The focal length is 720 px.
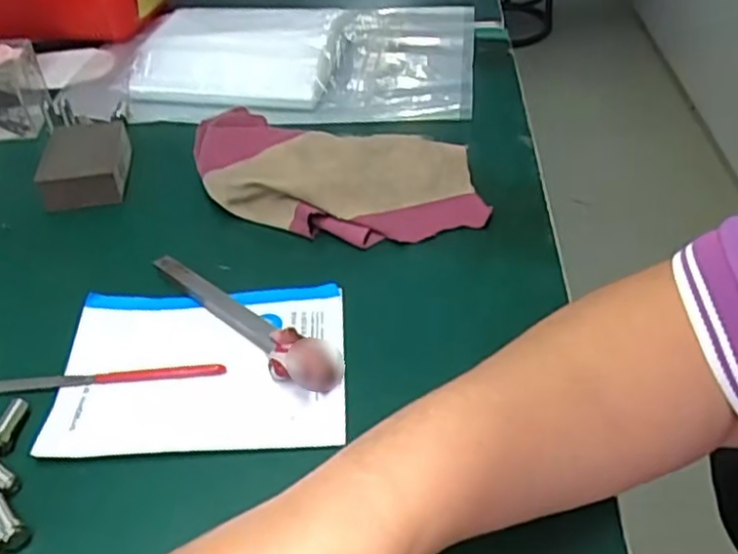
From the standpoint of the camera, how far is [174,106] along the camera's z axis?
57.2cm

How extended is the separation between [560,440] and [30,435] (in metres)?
0.235

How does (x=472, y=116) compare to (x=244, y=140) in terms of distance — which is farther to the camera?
(x=472, y=116)

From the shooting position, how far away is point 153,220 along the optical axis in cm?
46.4

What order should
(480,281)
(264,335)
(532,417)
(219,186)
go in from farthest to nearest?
1. (219,186)
2. (480,281)
3. (264,335)
4. (532,417)

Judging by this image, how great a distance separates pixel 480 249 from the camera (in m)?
0.414

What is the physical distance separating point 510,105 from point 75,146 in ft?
1.029

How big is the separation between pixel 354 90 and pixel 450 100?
7.2 cm

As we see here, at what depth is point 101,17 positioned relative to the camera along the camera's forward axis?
66.0cm

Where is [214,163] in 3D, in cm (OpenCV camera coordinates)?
(-10.0, -7.3, 46.1)

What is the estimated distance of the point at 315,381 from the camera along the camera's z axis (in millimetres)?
338

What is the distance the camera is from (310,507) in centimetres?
21.4

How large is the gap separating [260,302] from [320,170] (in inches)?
3.65

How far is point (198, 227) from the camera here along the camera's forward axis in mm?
449

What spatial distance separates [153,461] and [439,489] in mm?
151

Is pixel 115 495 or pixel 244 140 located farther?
pixel 244 140

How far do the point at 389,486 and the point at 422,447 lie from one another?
17 mm

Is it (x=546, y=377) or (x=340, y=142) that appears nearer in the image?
(x=546, y=377)

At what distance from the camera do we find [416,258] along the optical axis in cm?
41.0

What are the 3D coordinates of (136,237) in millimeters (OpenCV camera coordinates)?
(-151, -26, 465)

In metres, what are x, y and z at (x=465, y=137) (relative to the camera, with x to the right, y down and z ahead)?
(0.069, -0.101, 0.516)

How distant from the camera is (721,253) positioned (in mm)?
304

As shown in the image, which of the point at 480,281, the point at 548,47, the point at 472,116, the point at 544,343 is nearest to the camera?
the point at 544,343
